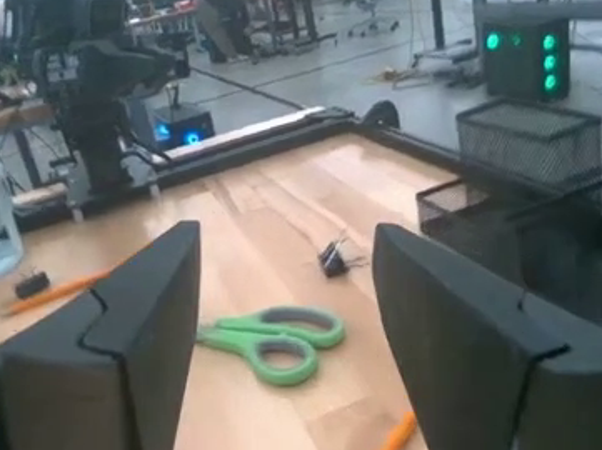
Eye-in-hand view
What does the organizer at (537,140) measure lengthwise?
The overall length of the organizer at (537,140) works out to 11.6cm.

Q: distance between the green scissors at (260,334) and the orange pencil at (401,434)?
The orange pencil at (401,434) lies at a distance from the green scissors at (260,334) of about 12.9cm.

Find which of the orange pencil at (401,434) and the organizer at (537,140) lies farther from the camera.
Measured from the camera, the farther of the orange pencil at (401,434) and the organizer at (537,140) is the organizer.

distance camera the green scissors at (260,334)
The range from the camera to the green scissors at (260,334) is 39.6cm.

